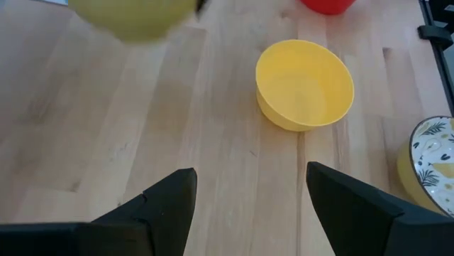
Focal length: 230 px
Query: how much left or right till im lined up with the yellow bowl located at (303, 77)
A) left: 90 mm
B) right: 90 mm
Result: B) right: 90 mm
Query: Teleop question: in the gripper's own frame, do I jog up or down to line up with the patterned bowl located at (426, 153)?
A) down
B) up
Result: A) down
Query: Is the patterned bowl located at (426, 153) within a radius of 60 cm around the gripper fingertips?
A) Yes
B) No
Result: A) Yes
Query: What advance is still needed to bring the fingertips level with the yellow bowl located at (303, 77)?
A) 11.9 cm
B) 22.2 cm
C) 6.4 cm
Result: B) 22.2 cm
